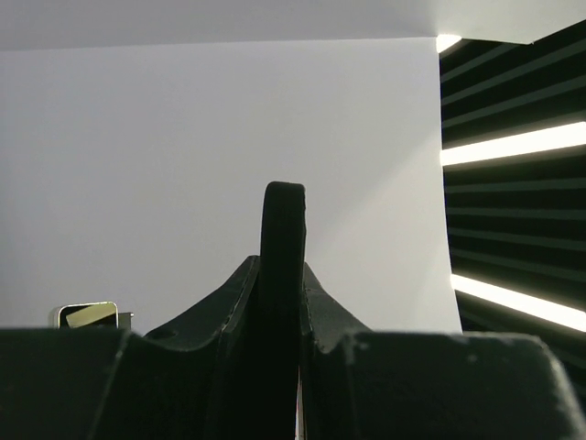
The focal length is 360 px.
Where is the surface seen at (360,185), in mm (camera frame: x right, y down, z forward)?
(155, -86, 806)

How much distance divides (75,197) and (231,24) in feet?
1.36

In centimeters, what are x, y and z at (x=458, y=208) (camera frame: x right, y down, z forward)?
(119.4, -11.2, 256.0)

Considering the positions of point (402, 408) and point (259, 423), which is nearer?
point (402, 408)

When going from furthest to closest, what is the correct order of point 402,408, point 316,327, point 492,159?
point 492,159 > point 316,327 > point 402,408

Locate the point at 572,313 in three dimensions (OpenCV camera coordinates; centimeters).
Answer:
(144.3, 45.4, 182.2)

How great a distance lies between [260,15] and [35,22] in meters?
0.34

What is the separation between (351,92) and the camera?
79.0cm

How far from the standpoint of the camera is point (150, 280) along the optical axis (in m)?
0.68

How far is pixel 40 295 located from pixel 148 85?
16.85 inches

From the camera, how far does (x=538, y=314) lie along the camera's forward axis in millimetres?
1994

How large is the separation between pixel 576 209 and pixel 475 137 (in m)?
0.79

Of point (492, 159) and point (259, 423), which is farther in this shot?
point (492, 159)

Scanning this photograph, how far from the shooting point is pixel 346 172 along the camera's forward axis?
0.80 meters

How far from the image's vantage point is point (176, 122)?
0.69 m

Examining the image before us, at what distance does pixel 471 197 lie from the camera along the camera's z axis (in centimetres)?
240.9

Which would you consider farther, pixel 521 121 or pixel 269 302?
pixel 521 121

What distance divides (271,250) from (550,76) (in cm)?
221.5

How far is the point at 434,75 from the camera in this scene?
84.6 cm

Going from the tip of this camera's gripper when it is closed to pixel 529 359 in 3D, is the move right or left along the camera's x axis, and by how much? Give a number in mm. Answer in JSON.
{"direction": "right", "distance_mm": 27}

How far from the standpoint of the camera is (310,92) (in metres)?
0.76

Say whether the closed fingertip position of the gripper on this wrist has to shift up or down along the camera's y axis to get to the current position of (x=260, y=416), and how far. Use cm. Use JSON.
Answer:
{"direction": "down", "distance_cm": 3.2}

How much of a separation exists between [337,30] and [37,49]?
1.809 feet

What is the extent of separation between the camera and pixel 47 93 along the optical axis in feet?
2.07

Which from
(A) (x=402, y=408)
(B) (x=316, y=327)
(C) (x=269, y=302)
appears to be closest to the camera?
(A) (x=402, y=408)

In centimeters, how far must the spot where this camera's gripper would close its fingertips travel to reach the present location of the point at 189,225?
58.3

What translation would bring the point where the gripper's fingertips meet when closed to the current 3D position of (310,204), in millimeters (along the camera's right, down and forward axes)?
(47, -58, 624)
